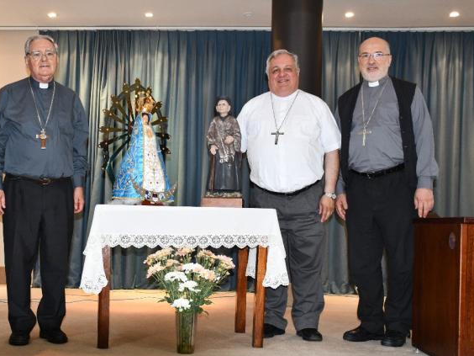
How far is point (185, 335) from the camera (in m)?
3.576
